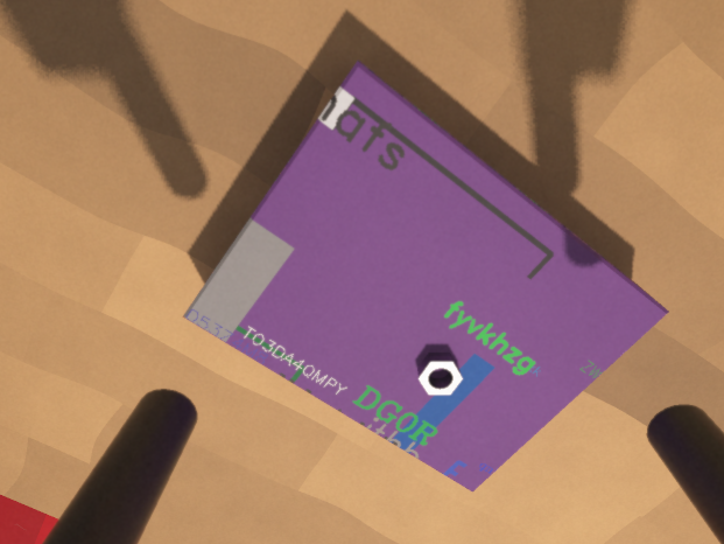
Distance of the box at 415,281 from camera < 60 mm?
no
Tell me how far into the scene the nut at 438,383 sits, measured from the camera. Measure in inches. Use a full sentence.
Measured from the camera, the nut at 438,383 is 5.5 in away.
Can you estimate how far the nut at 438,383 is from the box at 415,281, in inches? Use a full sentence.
The actual distance between the box at 415,281 and the nut at 438,383 is close to 1.1 in.
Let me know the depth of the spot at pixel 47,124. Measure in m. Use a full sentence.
Along the camera's viewing axis, the spot at pixel 47,124 is 0.137 m out.
